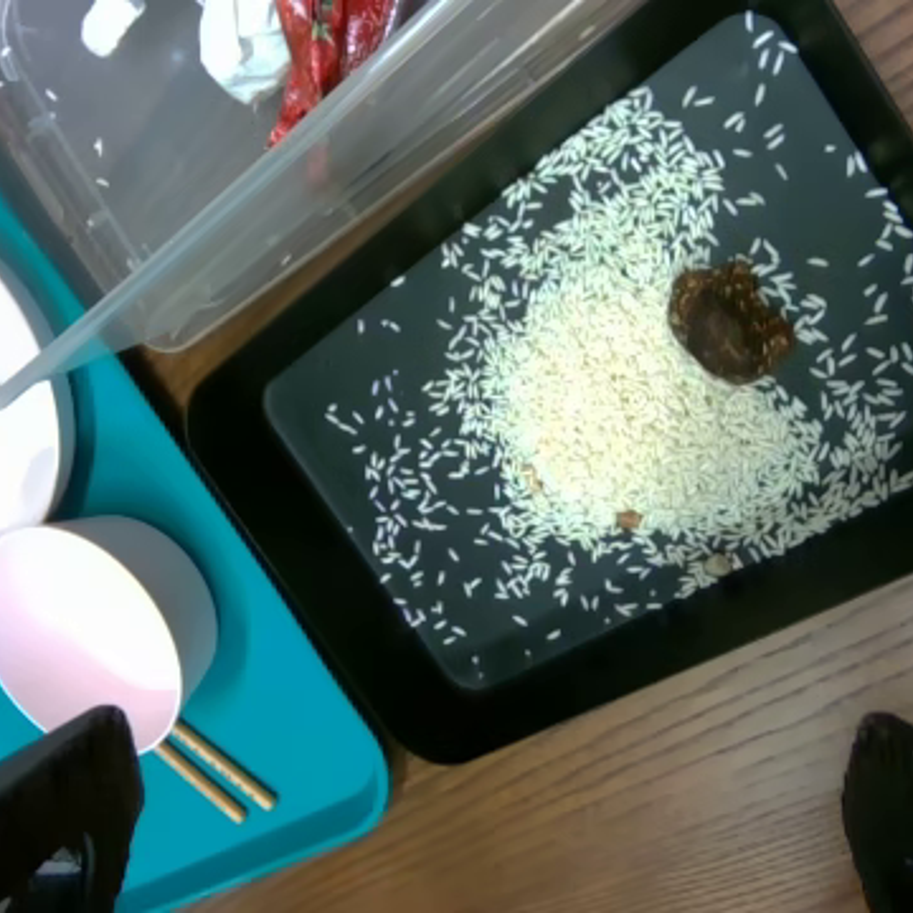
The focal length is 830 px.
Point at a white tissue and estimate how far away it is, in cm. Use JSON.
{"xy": [244, 41], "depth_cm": 28.1}
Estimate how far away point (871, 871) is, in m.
0.089
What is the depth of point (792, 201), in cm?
26.7
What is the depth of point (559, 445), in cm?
31.6
